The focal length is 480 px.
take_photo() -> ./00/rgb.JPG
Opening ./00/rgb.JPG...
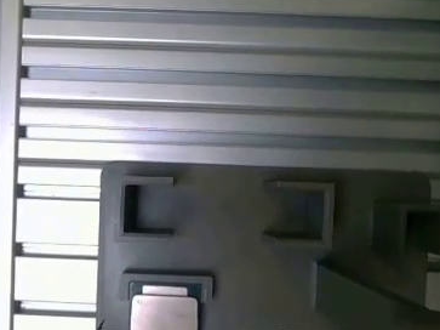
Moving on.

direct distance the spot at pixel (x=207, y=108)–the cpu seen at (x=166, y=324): 0.143 m
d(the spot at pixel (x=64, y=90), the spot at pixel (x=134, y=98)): 0.047 m
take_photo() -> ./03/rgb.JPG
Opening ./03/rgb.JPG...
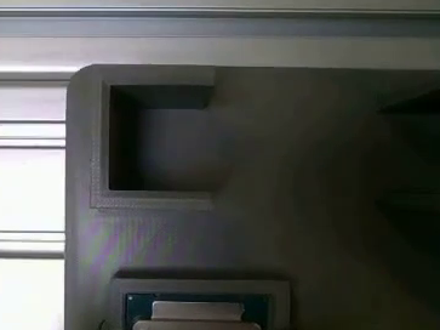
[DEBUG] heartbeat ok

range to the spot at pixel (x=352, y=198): 0.170 m
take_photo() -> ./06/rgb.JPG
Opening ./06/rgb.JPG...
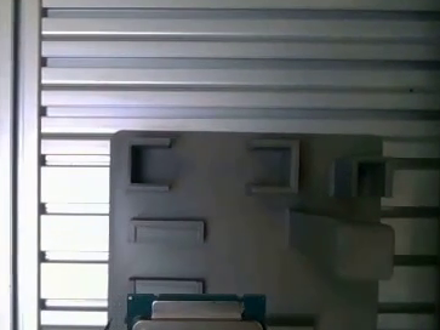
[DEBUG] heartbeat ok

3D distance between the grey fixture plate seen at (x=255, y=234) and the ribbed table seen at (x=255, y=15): 0.176 m
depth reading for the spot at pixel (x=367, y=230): 0.255 m
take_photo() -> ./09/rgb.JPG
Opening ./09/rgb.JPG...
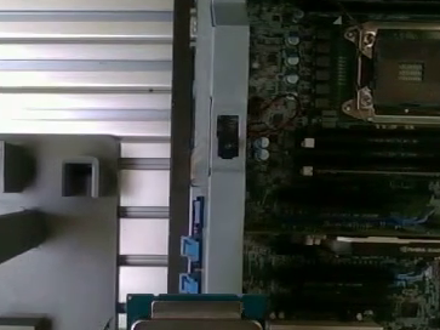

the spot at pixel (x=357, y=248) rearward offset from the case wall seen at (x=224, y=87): 0.089 m
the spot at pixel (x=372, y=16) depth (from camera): 0.389 m
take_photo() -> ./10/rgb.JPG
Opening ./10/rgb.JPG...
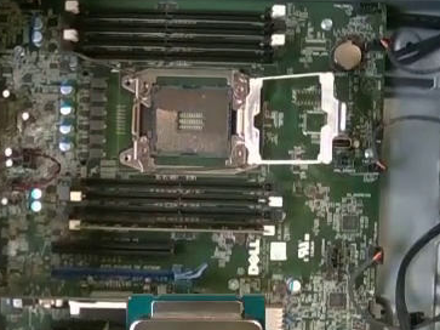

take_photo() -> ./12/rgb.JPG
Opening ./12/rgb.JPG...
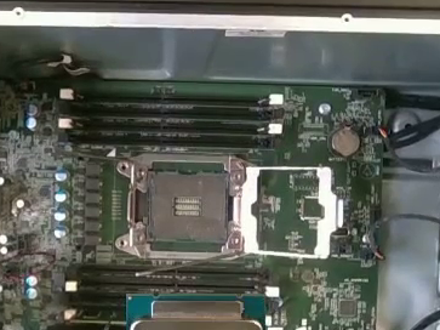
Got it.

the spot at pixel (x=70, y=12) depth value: 0.200 m
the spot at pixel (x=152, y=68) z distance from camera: 0.326 m
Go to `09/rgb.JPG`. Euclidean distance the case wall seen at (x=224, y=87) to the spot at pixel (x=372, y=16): 0.216 m
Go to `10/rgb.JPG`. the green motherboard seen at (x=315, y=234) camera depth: 0.371 m
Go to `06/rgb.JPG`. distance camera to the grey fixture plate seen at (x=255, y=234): 0.387 m
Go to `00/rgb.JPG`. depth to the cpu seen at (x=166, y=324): 0.293 m
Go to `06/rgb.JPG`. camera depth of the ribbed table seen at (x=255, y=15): 0.401 m
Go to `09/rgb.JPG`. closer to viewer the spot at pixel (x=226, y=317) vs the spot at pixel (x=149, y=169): the spot at pixel (x=226, y=317)
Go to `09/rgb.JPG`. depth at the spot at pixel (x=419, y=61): 0.391 m
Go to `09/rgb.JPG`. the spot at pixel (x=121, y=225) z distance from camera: 0.382 m
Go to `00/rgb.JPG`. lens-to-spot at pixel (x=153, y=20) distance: 0.322 m
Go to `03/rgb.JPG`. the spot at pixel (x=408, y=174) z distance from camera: 0.173 m
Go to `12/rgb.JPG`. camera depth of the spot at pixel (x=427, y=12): 0.218 m
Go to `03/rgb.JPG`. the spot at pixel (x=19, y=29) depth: 0.167 m
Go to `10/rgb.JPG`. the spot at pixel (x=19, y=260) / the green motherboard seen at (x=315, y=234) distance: 0.225 m
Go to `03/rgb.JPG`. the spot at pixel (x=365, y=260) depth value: 0.170 m
